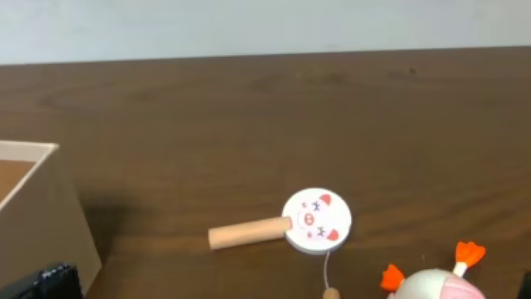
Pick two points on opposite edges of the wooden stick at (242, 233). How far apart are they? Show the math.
True size ≈ 5.8 cm
Edge pixels: (208, 240), (291, 225)
Size in pixels = sqrt((291 - 208)^2 + (240 - 225)^2) = 84 px
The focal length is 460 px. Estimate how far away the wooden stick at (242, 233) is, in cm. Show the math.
Depth = focal length * true size / size in pixels = 460 * 5.8 / 84 = 31.8 cm
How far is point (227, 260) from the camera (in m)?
0.319
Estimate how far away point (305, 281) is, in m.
0.303
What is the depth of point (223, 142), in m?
0.442
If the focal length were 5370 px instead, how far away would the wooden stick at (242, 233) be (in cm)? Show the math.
Depth = focal length * true size / size in pixels = 5370 * 5.8 / 84 = 370.8 cm
